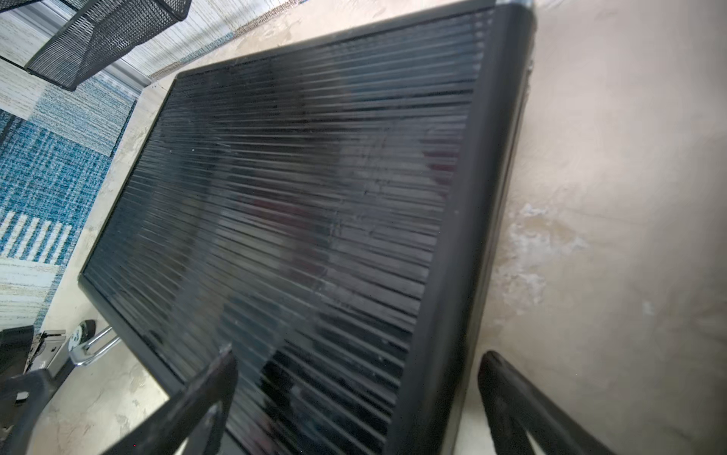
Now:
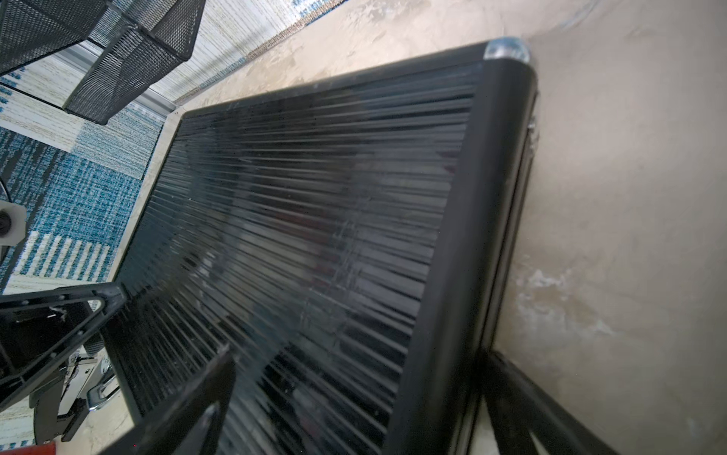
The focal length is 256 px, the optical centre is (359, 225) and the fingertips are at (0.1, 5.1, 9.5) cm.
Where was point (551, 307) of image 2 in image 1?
[539, 231]
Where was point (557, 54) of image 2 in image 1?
[541, 29]
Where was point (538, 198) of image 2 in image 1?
[526, 146]
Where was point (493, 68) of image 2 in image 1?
[502, 15]
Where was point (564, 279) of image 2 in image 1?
[548, 208]
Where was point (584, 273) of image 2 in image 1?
[564, 202]
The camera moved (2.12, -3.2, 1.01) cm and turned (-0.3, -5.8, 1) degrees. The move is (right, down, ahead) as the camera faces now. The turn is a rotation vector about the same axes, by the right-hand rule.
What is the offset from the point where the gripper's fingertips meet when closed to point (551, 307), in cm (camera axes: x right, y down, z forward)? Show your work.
Match in image 1: (539, 231)
Lens distortion: small
Corrected for the turn = (539, 231) rotated by (0.3, 5.8, -1) degrees = (581, 226)
Disparity in y = 226 − 307 = -81 px
Pixels from centre = 226 − 225 = 1 px
Depth = (focal length × move down − pixels from centre × move ahead) ÷ disparity = (256 × (-3.2) − 1 × 1.01) ÷ (-81) = (-819.2 − 1.01) ÷ (-81) = -820.21 ÷ (-81) = 10.1 cm
Right of the camera ≈ 7.6 cm
Down from the camera ≈ 3.0 cm
Offset = (right, down, depth) − fingertips = (7.6, 3.0, 10.1) − (0.1, 5.1, 9.5) = (7.5, -2.1, 0.6) cm
Between the fingers? no
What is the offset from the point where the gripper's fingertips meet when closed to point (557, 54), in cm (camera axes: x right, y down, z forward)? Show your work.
Match in image 1: (541, 29)
Lens distortion: small
Corrected for the turn = (541, 29) rotated by (0.3, 5.8, -1) degrees = (580, 7)
Disparity in y = 7 − 54 = -47 px
Pixels from centre = 7 − 225 = -218 px
Depth = (focal length × move down − pixels from centre × move ahead) ÷ disparity = (256 × (-3.2) − (-218) × 1.01) ÷ (-47) = (-819.2 − (-220.18)) ÷ (-47) = -599.02 ÷ (-47) = 12.7 cm
Right of the camera ≈ 9.9 cm
Down from the camera ≈ -7.9 cm
Offset = (right, down, depth) − fingertips = (9.9, -7.9, 12.7) − (0.1, 5.1, 9.5) = (9.8, -13.0, 3.2) cm
Between the fingers? no
